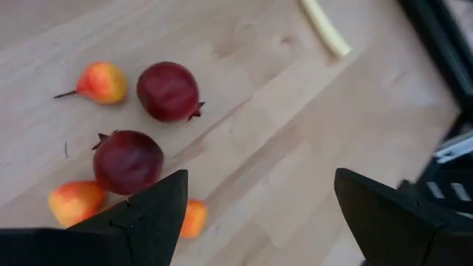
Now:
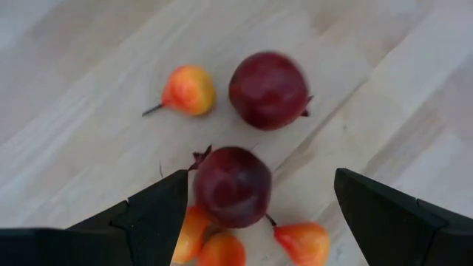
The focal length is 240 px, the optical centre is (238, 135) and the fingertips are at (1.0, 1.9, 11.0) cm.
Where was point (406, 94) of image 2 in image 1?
[278, 111]
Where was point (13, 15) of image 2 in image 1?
out of view
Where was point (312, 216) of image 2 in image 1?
[200, 198]
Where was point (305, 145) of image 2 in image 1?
[199, 141]
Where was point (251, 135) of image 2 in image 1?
[155, 128]
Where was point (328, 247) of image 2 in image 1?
[204, 218]
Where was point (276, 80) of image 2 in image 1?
[174, 84]
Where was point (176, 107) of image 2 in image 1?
[89, 95]
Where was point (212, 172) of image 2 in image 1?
[111, 147]
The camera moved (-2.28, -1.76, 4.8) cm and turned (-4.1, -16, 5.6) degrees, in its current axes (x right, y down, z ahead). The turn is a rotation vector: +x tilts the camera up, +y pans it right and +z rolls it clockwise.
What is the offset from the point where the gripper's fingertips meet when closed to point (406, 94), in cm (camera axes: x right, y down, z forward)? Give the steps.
In image 1: (278, 111)
Lens distortion: small
Corrected for the turn = (278, 111) rotated by (4.1, 16, -5.6) degrees = (349, 83)
Parallax in x = 349 - 406 = -57 px
Pixels from centre = 349 - 238 = 111 px
Depth = (focal length * move right - pixels from centre * move ahead) / parallax = (240 * (-2.28) - 111 * 4.8) / (-57) = (-547.2 - 532.8) / (-57) = -1080 / (-57) = 18.9 cm
Right of the camera ≈ 13.4 cm
Down from the camera ≈ -3.3 cm
From the fingertips = (right, down, depth) - fingertips = (13.4, -3.3, 18.9) - (1.0, 1.9, 11.0) = (12.4, -5.2, 7.9) cm
If I closed now, would that point be between the fingertips? no
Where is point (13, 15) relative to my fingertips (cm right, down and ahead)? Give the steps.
In image 1: out of view, so can't triangulate
Estimated depth ≈ 15.8 cm
Right of the camera = (x - centre x) * depth / focal length = (13 - 238) * 15.8 / 240 = -14.8 cm
Down from the camera = (y - centre y) * depth / focal length = (15 - 135) * 15.8 / 240 = -7.9 cm
From the fingertips = (right, down, depth) - fingertips = (-14.8, -7.9, 15.8) - (1.0, 1.9, 11.0) = (-15.8, -9.8, 4.8) cm
If I closed now, would that point be between the fingertips? no
